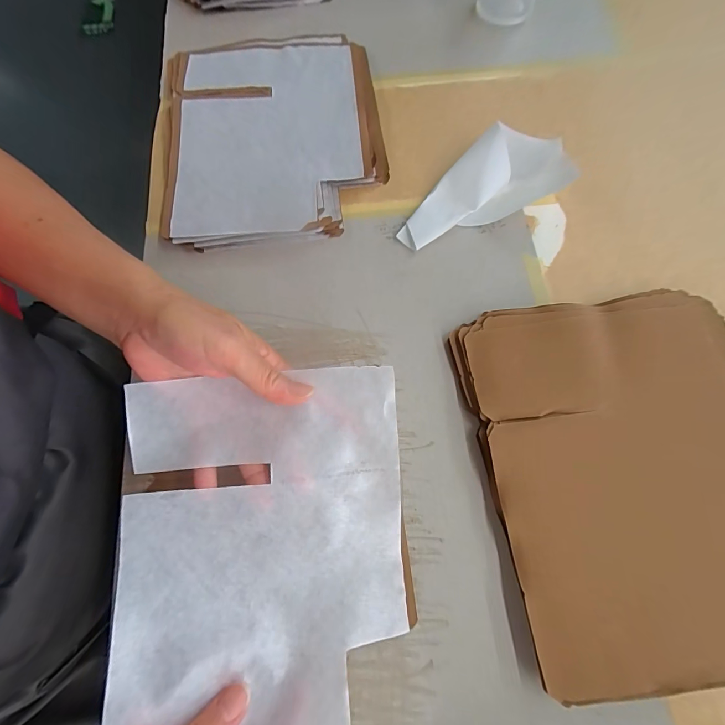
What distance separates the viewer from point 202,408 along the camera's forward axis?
24.6 centimetres

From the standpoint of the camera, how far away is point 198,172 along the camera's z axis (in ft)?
1.136

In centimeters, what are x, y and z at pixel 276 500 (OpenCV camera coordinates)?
(-5.6, 9.1, 24.0)

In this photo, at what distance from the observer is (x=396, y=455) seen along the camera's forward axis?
247 mm

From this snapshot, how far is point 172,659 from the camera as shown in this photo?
0.683ft

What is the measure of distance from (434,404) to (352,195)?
22.1 centimetres

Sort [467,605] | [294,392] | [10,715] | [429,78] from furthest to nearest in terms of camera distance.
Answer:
[429,78]
[10,715]
[467,605]
[294,392]

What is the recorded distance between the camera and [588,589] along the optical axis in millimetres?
242

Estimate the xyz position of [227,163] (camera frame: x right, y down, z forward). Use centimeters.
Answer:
(-13.1, -19.2, 35.0)

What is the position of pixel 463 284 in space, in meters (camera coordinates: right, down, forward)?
(0.092, -0.072, 0.332)

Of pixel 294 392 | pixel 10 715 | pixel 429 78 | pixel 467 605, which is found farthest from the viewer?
pixel 429 78

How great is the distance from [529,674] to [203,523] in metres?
0.238

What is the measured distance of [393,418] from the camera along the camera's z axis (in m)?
0.247

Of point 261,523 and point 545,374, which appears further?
point 545,374

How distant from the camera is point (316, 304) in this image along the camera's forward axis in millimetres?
325

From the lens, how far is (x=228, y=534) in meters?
0.237

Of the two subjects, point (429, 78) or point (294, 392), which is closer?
point (294, 392)

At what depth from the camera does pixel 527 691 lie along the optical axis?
240 mm

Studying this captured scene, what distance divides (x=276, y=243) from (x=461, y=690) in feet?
1.225

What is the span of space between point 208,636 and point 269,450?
4.46 inches

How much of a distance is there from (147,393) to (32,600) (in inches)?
6.54

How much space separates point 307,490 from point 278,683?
0.115 m

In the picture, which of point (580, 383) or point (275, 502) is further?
point (580, 383)
